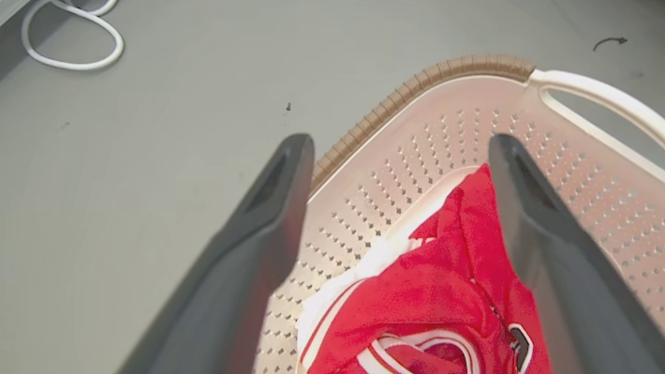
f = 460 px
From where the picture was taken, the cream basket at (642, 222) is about 0.264m away.
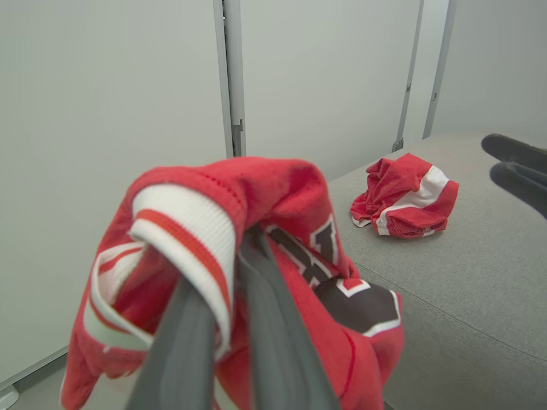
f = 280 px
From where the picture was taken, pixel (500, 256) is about 0.463m away.
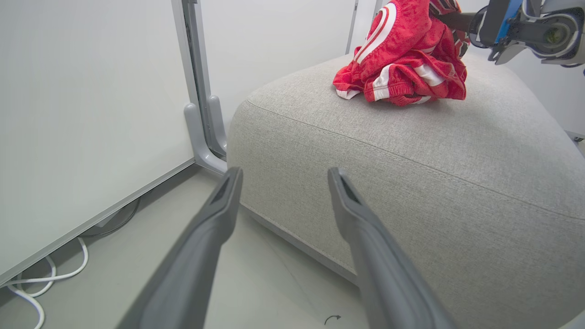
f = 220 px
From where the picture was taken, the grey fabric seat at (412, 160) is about 0.265m away.
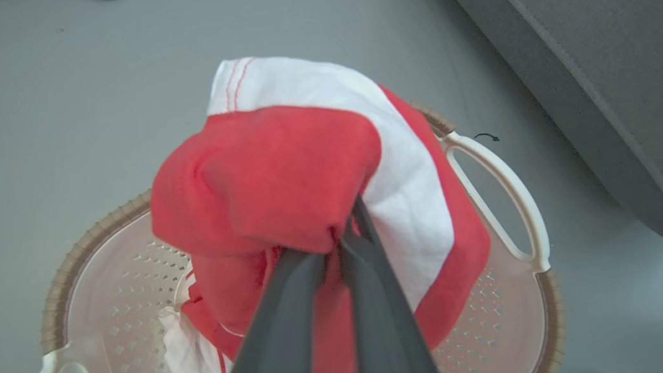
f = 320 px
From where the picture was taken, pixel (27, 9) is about 0.396m away.
